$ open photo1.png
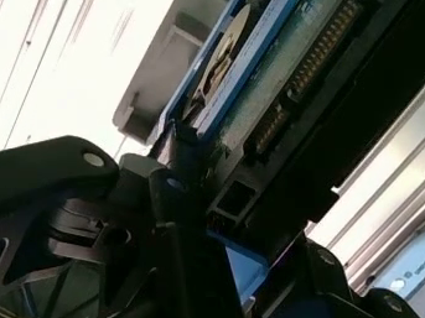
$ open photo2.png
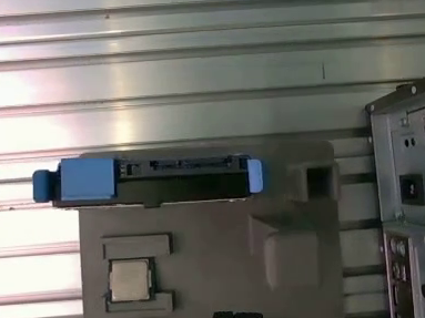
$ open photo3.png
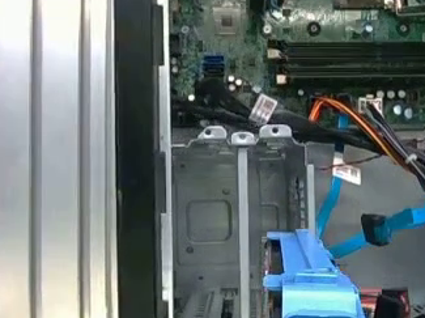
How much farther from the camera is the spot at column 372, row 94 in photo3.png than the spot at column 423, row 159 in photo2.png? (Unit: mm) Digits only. 83
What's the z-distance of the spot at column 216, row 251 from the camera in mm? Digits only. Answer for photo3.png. 435
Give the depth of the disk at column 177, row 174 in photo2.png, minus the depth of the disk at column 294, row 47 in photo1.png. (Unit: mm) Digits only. 104
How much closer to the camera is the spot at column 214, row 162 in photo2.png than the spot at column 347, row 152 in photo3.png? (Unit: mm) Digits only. 152
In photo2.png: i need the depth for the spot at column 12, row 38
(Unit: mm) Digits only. 381
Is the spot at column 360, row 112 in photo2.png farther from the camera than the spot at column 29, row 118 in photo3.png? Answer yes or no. no
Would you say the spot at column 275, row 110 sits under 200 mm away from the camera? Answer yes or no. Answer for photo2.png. no
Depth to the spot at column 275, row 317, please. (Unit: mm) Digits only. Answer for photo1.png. 117
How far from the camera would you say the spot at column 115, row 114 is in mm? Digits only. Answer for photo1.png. 560
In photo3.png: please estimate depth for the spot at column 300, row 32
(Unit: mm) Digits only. 420
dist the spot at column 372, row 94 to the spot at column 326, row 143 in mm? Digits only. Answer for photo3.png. 74
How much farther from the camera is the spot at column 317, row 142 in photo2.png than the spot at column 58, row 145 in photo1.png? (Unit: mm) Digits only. 273
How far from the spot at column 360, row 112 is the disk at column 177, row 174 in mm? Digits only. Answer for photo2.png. 225
